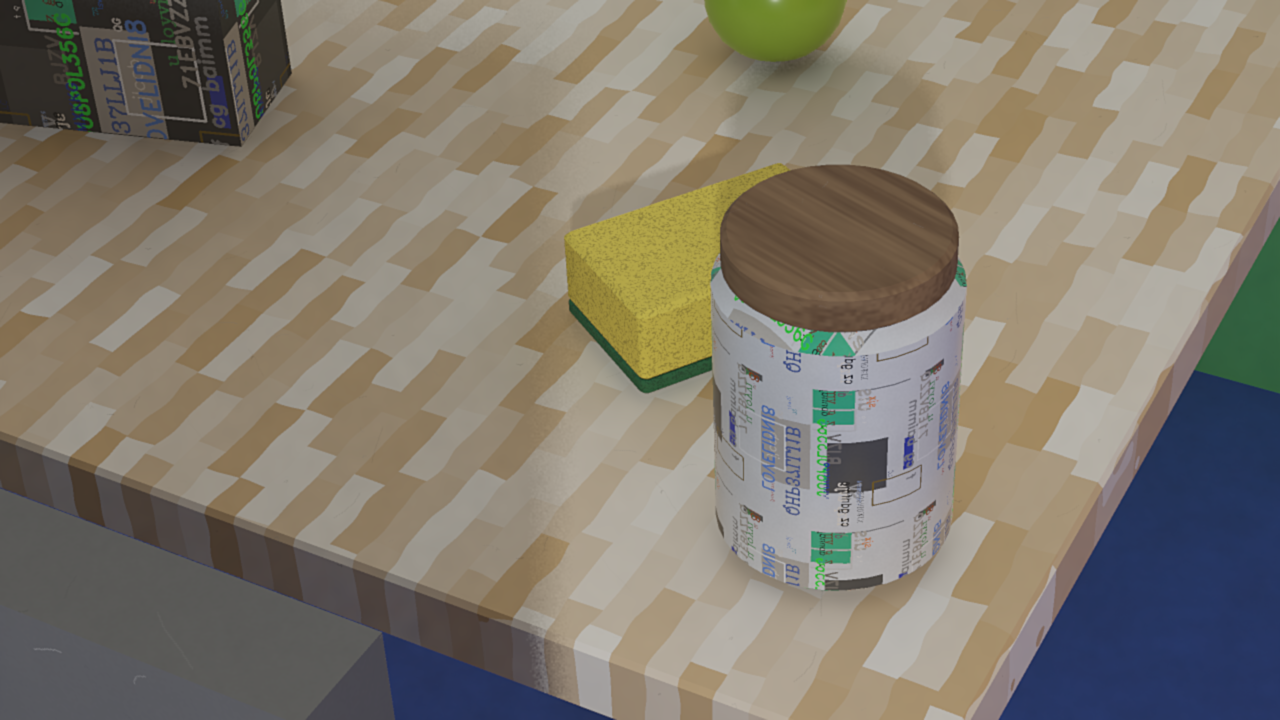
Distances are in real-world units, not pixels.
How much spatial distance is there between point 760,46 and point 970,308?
18.8 cm

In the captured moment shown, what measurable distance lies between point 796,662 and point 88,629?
1.383ft

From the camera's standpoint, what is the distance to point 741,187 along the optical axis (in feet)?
2.862

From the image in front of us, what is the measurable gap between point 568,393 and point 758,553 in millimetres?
124

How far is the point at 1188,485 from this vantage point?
2.034 meters

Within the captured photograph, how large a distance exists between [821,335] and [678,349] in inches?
5.96

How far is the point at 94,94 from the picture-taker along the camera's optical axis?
97.9cm

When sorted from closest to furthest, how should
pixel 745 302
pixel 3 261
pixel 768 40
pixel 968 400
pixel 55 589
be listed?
pixel 55 589 → pixel 745 302 → pixel 968 400 → pixel 3 261 → pixel 768 40

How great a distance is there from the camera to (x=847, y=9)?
105.4 centimetres

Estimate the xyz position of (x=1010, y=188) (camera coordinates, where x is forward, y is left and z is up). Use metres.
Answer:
(0.931, -0.152, 0.070)

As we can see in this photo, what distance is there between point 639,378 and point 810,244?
0.507 ft

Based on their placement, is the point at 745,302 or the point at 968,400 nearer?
the point at 745,302

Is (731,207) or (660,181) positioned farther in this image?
(660,181)

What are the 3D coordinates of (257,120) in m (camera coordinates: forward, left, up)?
(0.991, 0.167, 0.105)

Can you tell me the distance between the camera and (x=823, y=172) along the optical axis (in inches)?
28.46

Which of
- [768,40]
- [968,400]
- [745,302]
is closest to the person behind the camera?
[745,302]

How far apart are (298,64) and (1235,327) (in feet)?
4.260

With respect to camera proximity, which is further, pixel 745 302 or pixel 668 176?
pixel 668 176

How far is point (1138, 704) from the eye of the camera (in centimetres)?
182.6

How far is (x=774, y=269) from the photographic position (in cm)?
68.2

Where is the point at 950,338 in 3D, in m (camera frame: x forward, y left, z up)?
(0.698, -0.095, 0.007)

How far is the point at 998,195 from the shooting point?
36.50 inches

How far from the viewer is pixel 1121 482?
0.811 meters
